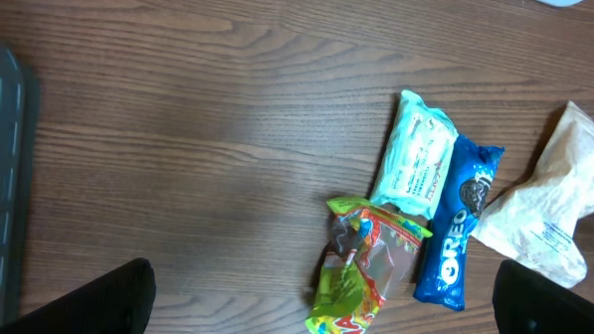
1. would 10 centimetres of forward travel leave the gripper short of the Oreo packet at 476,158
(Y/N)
Y.
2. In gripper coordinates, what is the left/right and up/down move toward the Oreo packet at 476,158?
Right 167 millimetres, down 74 millimetres.
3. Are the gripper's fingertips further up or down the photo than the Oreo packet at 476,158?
Down.
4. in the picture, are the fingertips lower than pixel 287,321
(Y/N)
N.
